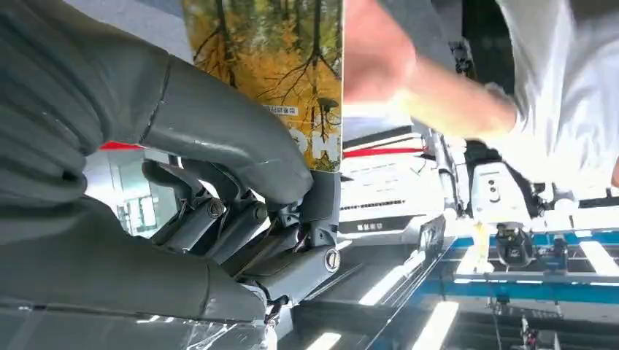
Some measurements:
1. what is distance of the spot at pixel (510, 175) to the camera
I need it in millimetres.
About 1710 millimetres.
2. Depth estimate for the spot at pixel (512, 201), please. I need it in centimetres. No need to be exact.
About 170 centimetres.
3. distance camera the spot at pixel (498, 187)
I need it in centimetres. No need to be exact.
About 173 centimetres.
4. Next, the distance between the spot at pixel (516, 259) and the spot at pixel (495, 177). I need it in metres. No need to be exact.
About 0.55 metres.
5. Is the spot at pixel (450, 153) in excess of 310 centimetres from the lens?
No.
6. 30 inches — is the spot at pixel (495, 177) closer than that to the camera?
No.
